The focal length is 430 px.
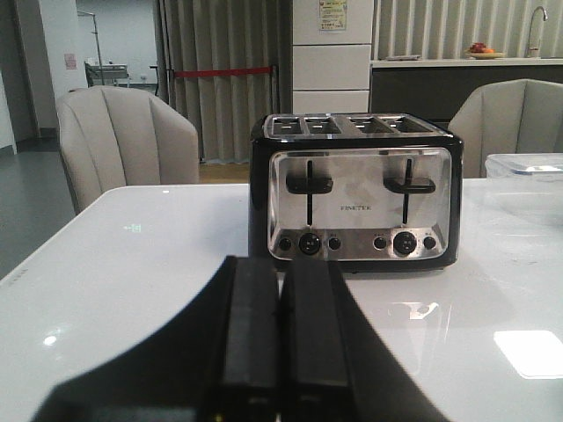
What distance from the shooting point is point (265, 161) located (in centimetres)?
50.4

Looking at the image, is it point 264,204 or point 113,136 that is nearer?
point 264,204

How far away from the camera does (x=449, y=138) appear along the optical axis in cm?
50.0

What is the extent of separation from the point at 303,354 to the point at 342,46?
136.11 inches

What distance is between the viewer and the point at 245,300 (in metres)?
0.097

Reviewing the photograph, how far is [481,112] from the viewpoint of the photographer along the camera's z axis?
1672 mm

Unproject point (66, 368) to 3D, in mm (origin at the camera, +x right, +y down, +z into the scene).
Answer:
(-193, 159, 390)

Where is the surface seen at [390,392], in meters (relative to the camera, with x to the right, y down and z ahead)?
(0.017, 0.032, 0.070)

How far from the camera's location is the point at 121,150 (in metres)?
1.553

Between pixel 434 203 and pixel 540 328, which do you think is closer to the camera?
pixel 540 328

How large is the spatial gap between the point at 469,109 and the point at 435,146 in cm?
131.8

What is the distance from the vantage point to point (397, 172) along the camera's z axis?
504mm

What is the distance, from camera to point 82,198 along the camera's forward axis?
1.397 meters

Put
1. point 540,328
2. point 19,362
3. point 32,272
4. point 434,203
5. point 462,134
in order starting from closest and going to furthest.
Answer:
1. point 19,362
2. point 540,328
3. point 434,203
4. point 32,272
5. point 462,134

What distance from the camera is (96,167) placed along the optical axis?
144.1 centimetres

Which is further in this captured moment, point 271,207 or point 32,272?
point 32,272

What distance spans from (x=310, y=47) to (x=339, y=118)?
284.8 centimetres

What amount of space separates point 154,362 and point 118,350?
38.7cm

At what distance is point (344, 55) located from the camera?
3.330 m

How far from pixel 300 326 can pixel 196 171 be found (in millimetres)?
1619

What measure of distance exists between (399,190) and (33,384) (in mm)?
400

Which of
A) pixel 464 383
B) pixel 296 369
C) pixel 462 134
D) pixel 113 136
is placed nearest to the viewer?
pixel 296 369

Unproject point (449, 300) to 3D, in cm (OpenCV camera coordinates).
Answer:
(18.8, 12.2, 48.8)
